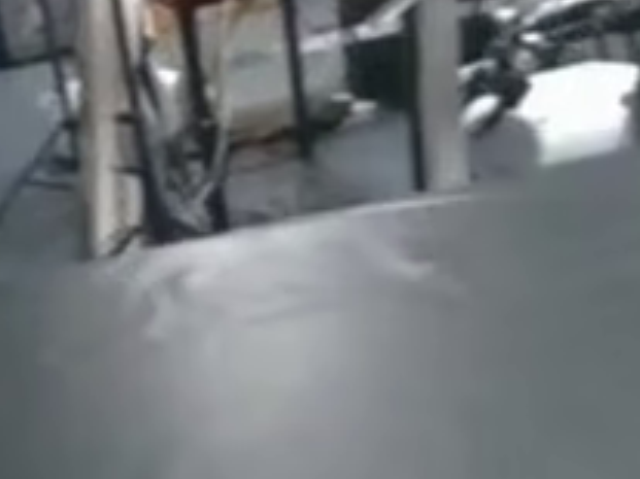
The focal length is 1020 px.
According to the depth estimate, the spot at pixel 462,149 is 1.85 m from the camera.
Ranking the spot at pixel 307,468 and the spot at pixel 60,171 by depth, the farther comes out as the spot at pixel 60,171.
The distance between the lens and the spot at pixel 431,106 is 1.82 m.
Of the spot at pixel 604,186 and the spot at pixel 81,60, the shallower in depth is the spot at pixel 604,186.
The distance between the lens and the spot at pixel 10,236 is 3.35 m.
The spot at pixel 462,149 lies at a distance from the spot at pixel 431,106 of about 0.09 m.
